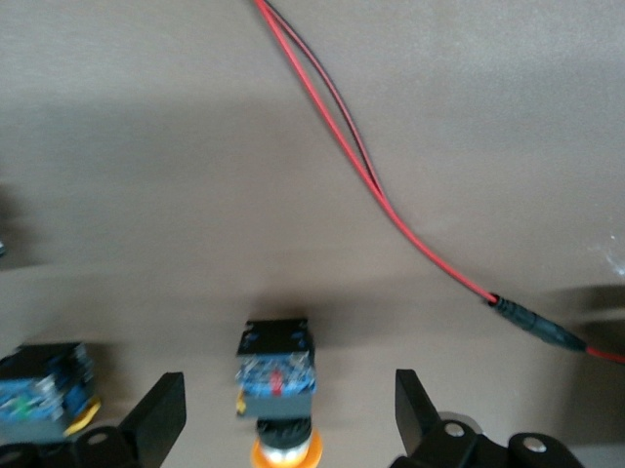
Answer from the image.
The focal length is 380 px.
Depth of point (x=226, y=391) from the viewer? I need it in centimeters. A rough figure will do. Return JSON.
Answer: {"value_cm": 21}
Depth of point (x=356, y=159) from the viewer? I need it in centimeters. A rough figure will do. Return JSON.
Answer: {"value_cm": 16}
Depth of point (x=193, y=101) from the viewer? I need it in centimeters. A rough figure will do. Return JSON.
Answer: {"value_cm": 15}
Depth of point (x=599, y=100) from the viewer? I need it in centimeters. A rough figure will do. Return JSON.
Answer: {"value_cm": 16}
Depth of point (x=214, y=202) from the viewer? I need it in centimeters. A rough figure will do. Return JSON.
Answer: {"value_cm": 17}
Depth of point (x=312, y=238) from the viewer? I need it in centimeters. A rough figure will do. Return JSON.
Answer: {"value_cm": 18}
